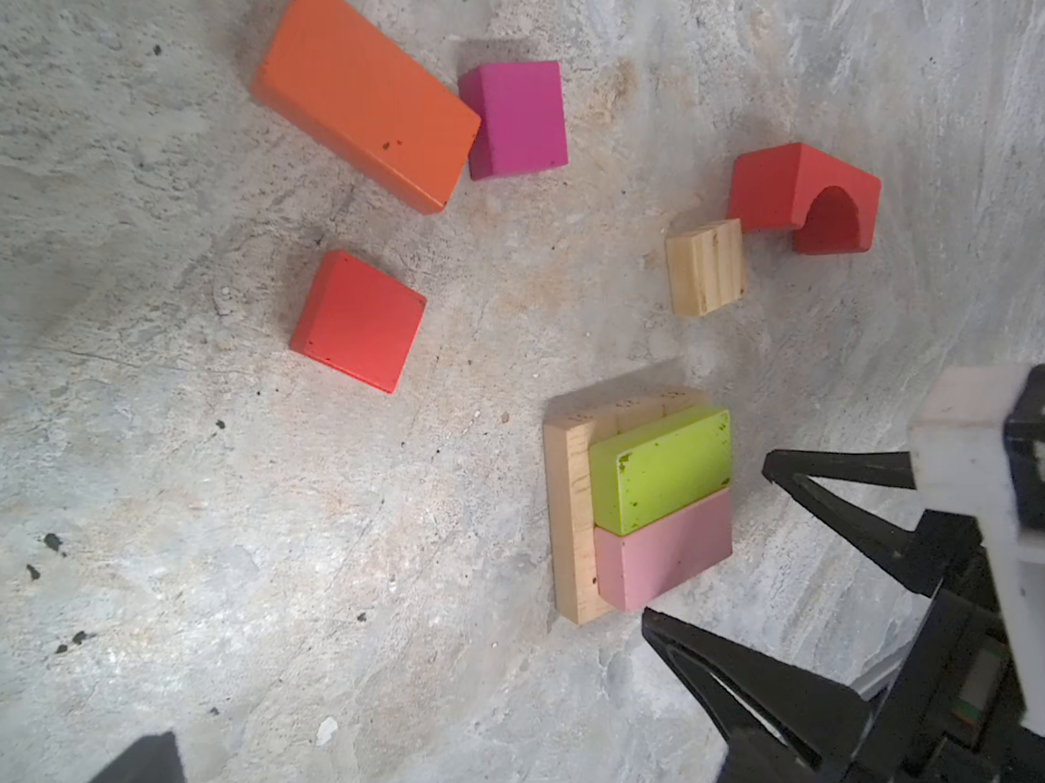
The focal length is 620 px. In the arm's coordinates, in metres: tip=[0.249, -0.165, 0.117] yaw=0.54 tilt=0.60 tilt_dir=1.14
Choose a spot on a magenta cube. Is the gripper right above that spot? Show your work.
Magenta cube: at (517, 119)
Spot straight below the gripper: (264, 543)
Error right in the image ≈ 0.077 m
Error up in the image ≈ 0.121 m
Image right, in the arm's axes = (cos(yaw), sin(yaw)) = (cos(0.54), sin(0.54)) = (0.858, 0.514)
Image up, in the arm's axes = (-sin(yaw), cos(yaw)) = (-0.514, 0.858)
Move = error right × image right + error up × image up = 0.077 × (0.858, 0.514) + 0.121 × (-0.514, 0.858) = (0.004, 0.143) m
Target = tip + move = (0.249, -0.165) + (0.004, 0.143) = (0.253, -0.022) m
Length of the move = √(0.004² + 0.143²) = 0.143 m
Lined up (within 0.02 m)? 0.143 ≥ 0.02, so no
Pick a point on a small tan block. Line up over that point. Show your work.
Small tan block: at (706, 266)
Spot straight below the gripper: (264, 543)
Error right in the image ≈ 0.172 m
Error up in the image ≈ 0.083 m
Image right, in the arm's axes = (cos(yaw), sin(yaw)) = (cos(0.54), sin(0.54)) = (0.858, 0.514)
Image up, in the arm's axes = (-sin(yaw), cos(yaw)) = (-0.514, 0.858)
Move = error right × image right + error up × image up = 0.172 × (0.858, 0.514) + 0.083 × (-0.514, 0.858) = (0.105, 0.160) m
Target = tip + move = (0.249, -0.165) + (0.105, 0.160) = (0.354, -0.005) m
Length of the move = √(0.105² + 0.160²) = 0.191 m
Already lined up (within 0.02 m)? 0.191 ≥ 0.02, so no
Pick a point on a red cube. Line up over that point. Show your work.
Red cube: at (361, 322)
Spot straight below the gripper: (264, 543)
Error right in the image ≈ 0.025 m
Error up in the image ≈ 0.062 m
Image right, in the arm's axes = (cos(yaw), sin(yaw)) = (cos(0.54), sin(0.54)) = (0.858, 0.514)
Image up, in the arm's axes = (-sin(yaw), cos(yaw)) = (-0.514, 0.858)
Move = error right × image right + error up × image up = 0.025 × (0.858, 0.514) + 0.062 × (-0.514, 0.858) = (-0.010, 0.066) m
Target = tip + move = (0.249, -0.165) + (-0.010, 0.066) = (0.239, -0.099) m
Length of the move = √((-0.010)² + 0.066²) = 0.067 m
Already lined up (within 0.02 m)? 0.067 ≥ 0.02, so no
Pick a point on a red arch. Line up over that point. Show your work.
Red arch: at (803, 197)
Spot straight below the gripper: (264, 543)
Error right in the image ≈ 0.206 m
Error up in the image ≈ 0.108 m
Image right, in the arm's axes = (cos(yaw), sin(yaw)) = (cos(0.54), sin(0.54)) = (0.858, 0.514)
Image up, in the arm's axes = (-sin(yaw), cos(yaw)) = (-0.514, 0.858)
Move = error right × image right + error up × image up = 0.206 × (0.858, 0.514) + 0.108 × (-0.514, 0.858) = (0.121, 0.199) m
Target = tip + move = (0.249, -0.165) + (0.121, 0.199) = (0.370, 0.034) m
Length of the move = √(0.121² + 0.199²) = 0.233 m
Already lined up (within 0.02 m)? 0.233 ≥ 0.02, so no
